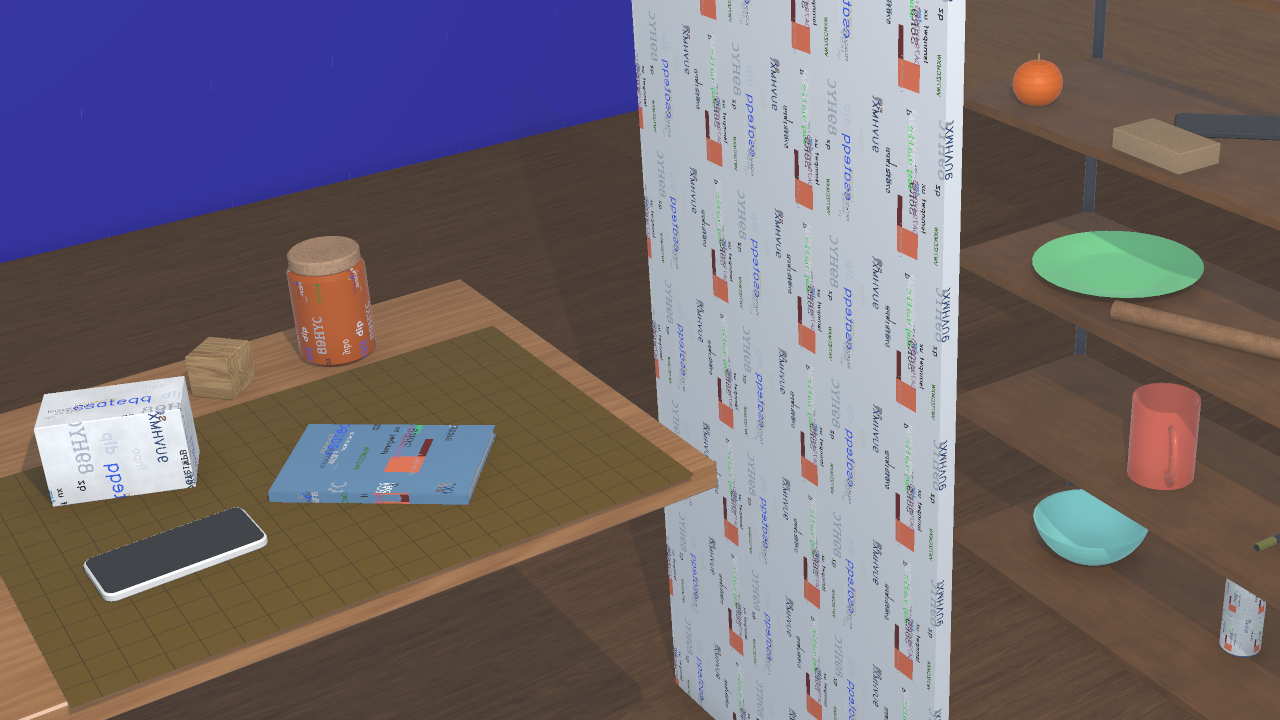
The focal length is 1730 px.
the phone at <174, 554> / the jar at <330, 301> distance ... 0.37 meters
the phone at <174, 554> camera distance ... 1.44 meters
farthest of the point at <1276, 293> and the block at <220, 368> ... The point at <1276, 293>
